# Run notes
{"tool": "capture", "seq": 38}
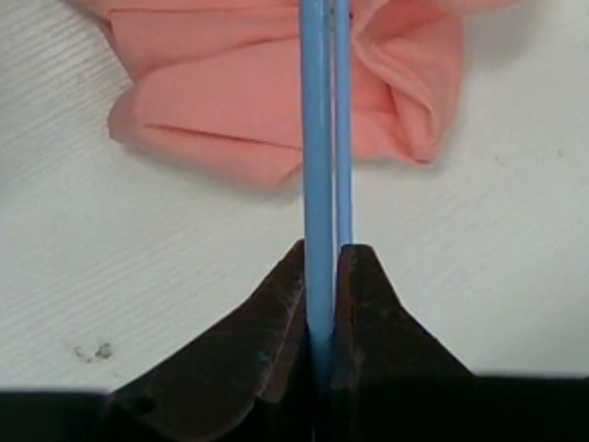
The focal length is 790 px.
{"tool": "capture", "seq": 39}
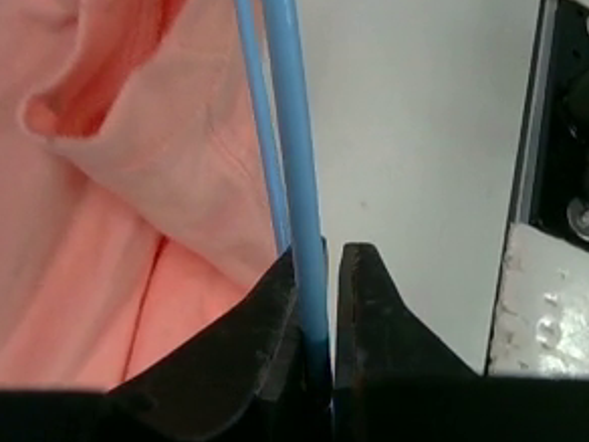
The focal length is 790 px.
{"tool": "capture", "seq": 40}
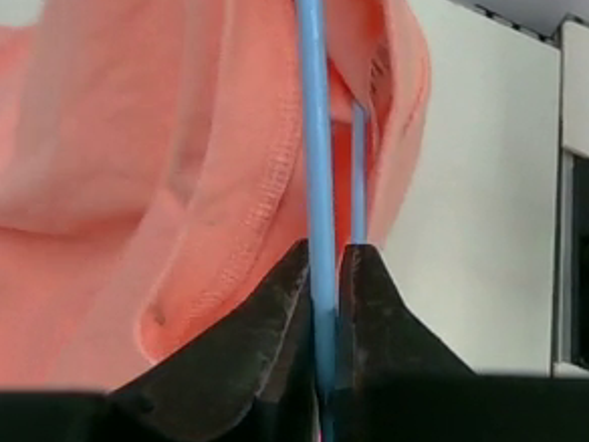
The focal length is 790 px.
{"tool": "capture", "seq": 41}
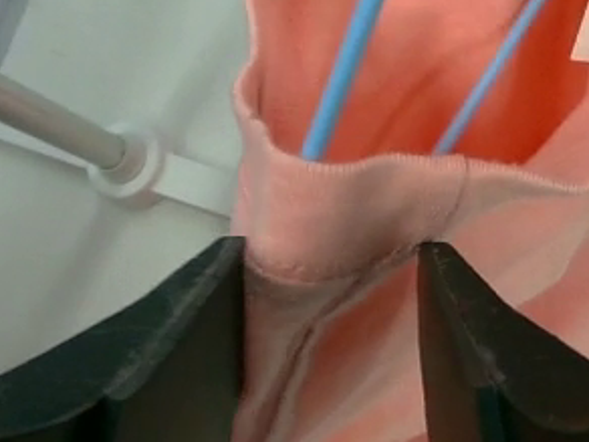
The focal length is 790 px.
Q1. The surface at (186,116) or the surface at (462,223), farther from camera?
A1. the surface at (186,116)

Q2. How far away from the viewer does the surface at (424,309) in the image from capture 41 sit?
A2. 5.0 inches

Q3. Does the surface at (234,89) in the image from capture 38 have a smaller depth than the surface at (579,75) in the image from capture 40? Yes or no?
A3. yes

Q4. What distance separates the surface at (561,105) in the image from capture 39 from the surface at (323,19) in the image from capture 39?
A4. 6.9 inches

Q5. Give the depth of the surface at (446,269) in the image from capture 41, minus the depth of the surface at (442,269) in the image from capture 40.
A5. -16.5 inches

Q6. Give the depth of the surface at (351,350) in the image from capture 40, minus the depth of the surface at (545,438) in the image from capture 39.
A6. 2.4 inches

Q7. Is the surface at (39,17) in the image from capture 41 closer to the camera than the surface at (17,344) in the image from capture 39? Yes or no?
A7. no

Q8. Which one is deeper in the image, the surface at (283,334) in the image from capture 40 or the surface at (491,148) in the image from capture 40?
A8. the surface at (491,148) in the image from capture 40

